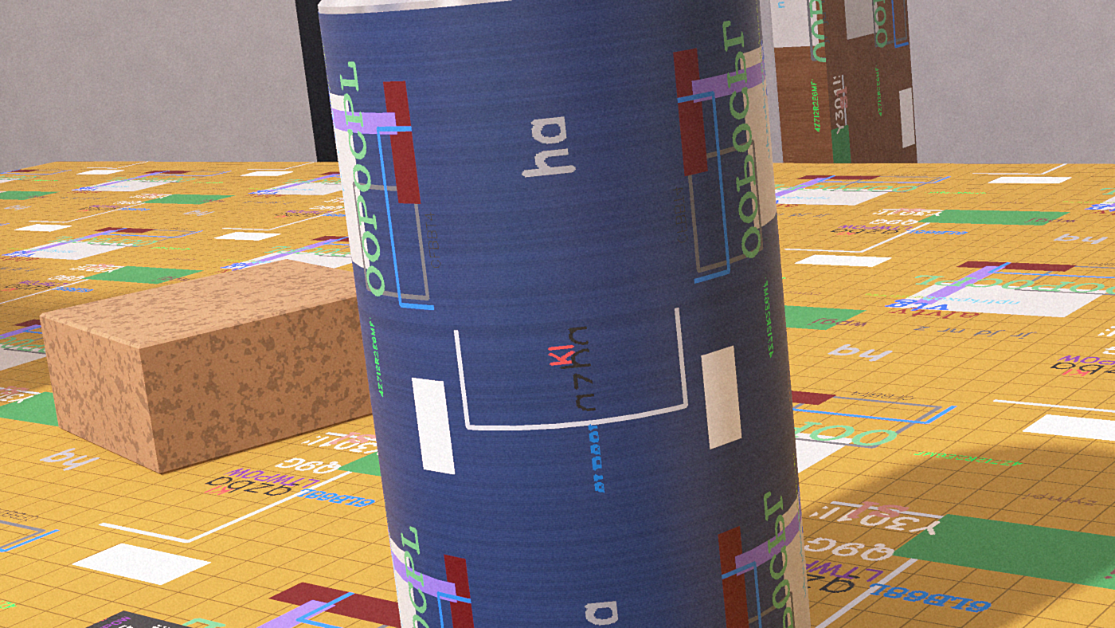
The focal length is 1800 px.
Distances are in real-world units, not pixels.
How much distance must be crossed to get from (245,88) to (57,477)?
327.7cm

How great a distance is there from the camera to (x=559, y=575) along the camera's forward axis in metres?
0.258

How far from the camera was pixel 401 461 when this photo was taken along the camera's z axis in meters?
0.269

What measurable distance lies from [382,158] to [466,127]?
1.6 centimetres

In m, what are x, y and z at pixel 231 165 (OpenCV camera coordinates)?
(-0.196, -0.089, 1.079)

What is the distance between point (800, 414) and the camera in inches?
17.61

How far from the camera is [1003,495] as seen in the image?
0.374m

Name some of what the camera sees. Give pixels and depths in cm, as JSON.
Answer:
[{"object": "box", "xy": [210, 363], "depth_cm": 45.9}]

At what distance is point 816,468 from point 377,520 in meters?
0.099

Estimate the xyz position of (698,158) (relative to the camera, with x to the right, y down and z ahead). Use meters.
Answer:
(0.020, -0.022, 0.251)

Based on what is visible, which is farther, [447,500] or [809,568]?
[809,568]

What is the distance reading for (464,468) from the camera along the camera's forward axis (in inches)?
10.20

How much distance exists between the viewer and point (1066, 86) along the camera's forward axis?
3.011 m

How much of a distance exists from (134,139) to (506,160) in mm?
3684

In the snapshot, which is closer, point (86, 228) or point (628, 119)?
point (628, 119)

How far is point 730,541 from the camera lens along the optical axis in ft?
0.864

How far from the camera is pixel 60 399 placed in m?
0.504

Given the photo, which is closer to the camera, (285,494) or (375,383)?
(375,383)
